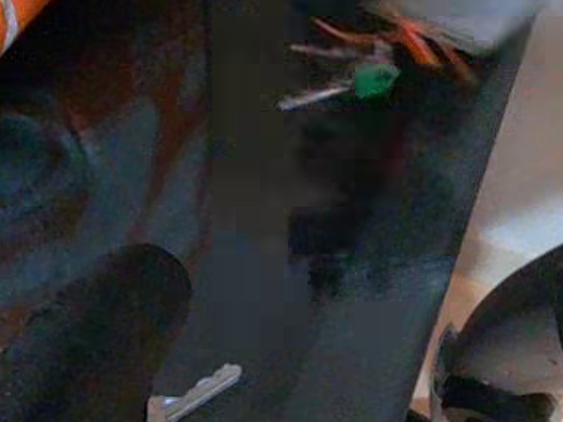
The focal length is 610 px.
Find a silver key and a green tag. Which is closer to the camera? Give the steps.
Silver key: at (164, 409), depth ≈ 19.2 cm
Green tag: at (375, 78), depth ≈ 26.2 cm
Compare the depths: 19.2 < 26.2
Closer: silver key
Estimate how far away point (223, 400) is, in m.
0.195
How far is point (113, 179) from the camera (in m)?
0.234
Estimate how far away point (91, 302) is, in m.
0.075
